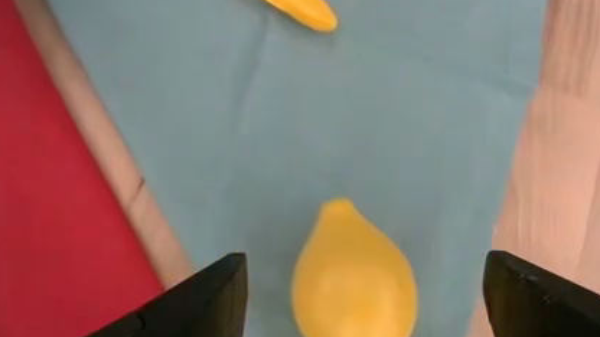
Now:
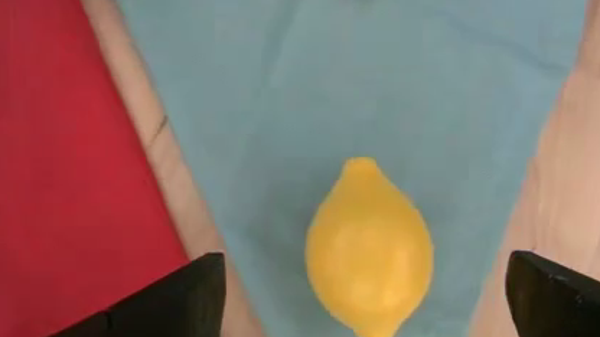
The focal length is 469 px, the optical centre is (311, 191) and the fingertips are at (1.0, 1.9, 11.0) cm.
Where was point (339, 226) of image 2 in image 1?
[323, 269]
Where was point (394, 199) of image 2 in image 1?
[373, 238]
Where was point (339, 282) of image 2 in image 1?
[327, 326]
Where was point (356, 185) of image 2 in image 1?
[335, 227]
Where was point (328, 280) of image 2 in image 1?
[314, 326]
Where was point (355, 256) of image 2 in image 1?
[340, 300]
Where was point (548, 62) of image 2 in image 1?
[512, 83]
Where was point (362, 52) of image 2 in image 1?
[329, 93]
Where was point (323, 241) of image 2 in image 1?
[307, 287]
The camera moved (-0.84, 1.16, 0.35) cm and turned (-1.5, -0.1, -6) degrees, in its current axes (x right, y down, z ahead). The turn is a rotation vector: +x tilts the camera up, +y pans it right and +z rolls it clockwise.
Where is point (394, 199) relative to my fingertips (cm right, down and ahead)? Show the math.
Same point in image 1: (373, 238)
Lens distortion: small
With the camera's turn undone = (373, 238) rotated by (1.5, 0.1, 6) degrees = (369, 232)
Disparity in y = 232 - 199 = 33 px
Pixels from centre = 232 - 191 = 41 px
Depth = (focal length * move down - pixels from centre * move ahead) / disparity = (469 * 1.16 - 41 * 0.35) / 33 = (544.04 - 14.35) / 33 = 529.69 / 33 = 16.1 cm
Right of the camera = (x - centre x) * depth / focal length = (394 - 311) * 16.1 / 469 = 2.8 cm
Down from the camera = (y - centre y) * depth / focal length = (199 - 191) * 16.1 / 469 = 0.3 cm
Offset = (right, down, depth) - fingertips = (2.8, 0.3, 16.1) - (1.0, 1.9, 11.0) = (1.8, -1.6, 5.1) cm
Between the fingers? no
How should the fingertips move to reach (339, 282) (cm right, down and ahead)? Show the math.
Same point in image 1: (327, 326)
Lens distortion: small
With the camera's turn undone = (327, 326) rotated by (1.5, 0.1, 6) degrees = (314, 314)
Disparity in y = 314 - 282 = 32 px
Pixels from centre = 314 - 191 = 123 px
Depth = (focal length * move down - pixels from centre * move ahead) / disparity = (469 * 1.16 - 123 * 0.35) / 32 = (544.04 - 43.05) / 32 = 500.99 / 32 = 15.7 cm
Right of the camera = (x - centre x) * depth / focal length = (339 - 311) * 15.7 / 469 = 0.9 cm
Down from the camera = (y - centre y) * depth / focal length = (282 - 191) * 15.7 / 469 = 3.0 cm
Offset = (right, down, depth) - fingertips = (0.9, 3.0, 15.7) - (1.0, 1.9, 11.0) = (-0.1, 1.1, 4.7) cm
Between the fingers? no
